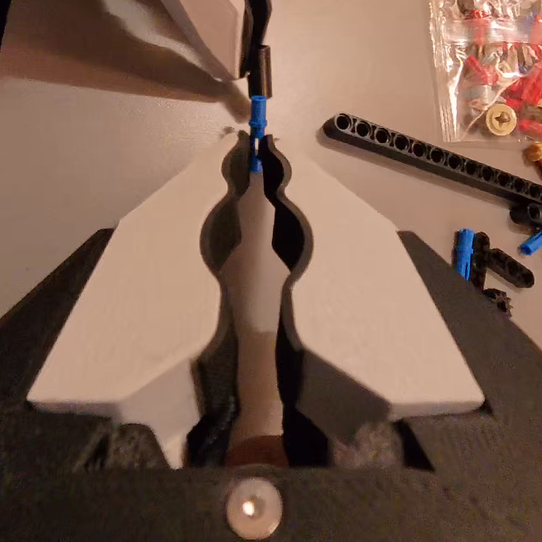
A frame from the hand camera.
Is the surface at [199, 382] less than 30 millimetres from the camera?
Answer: no
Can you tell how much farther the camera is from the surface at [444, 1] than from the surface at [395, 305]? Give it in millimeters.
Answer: 102 millimetres
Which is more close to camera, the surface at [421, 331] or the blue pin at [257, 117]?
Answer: the surface at [421, 331]
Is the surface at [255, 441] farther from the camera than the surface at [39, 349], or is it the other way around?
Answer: the surface at [255, 441]
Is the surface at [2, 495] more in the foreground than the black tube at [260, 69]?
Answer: yes
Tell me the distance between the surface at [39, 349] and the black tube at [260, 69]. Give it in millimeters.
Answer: 104 millimetres
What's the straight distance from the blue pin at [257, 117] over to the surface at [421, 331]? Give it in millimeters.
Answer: 88 millimetres
